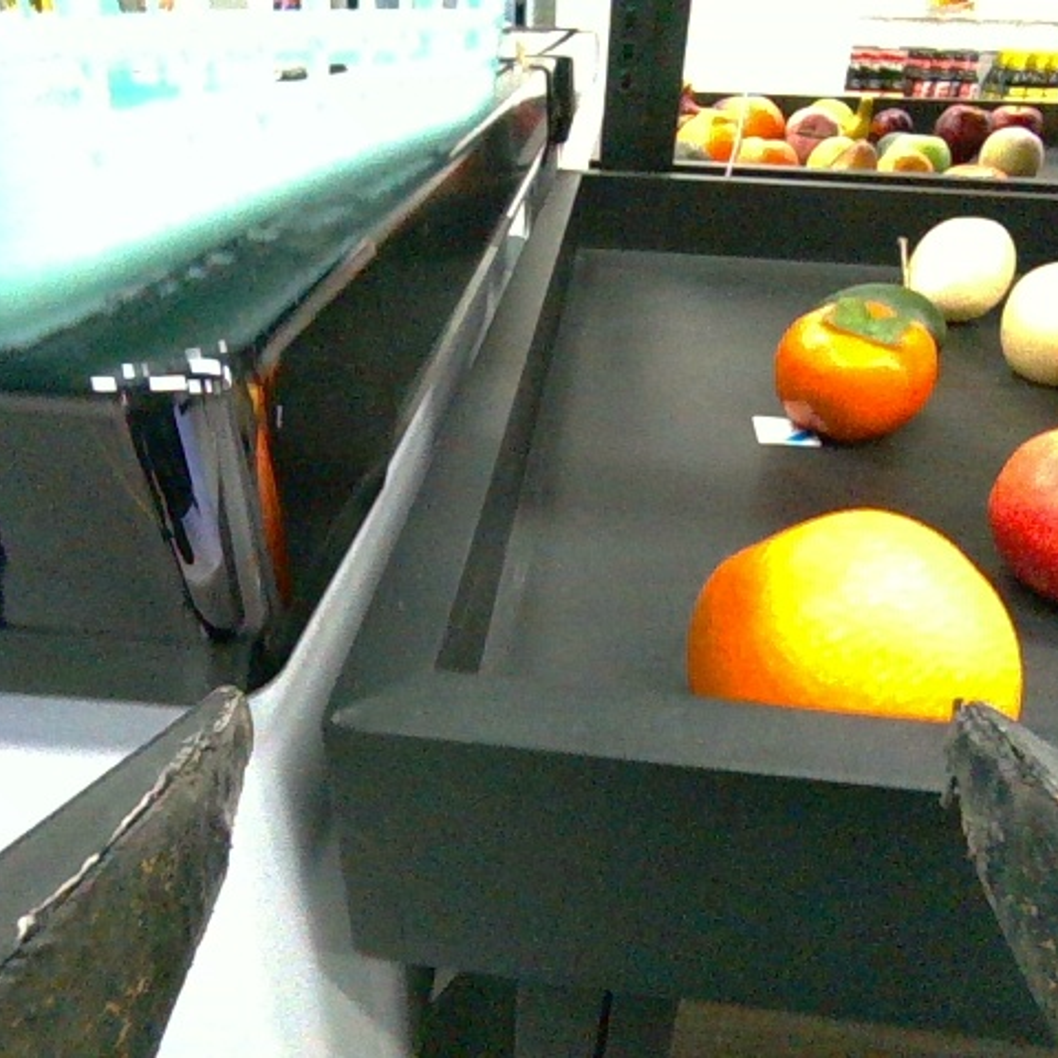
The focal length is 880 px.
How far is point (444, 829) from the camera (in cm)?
19.0
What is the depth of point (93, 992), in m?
0.070
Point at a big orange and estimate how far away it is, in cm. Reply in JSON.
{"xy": [858, 620], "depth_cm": 21.8}
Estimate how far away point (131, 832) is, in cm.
7.4
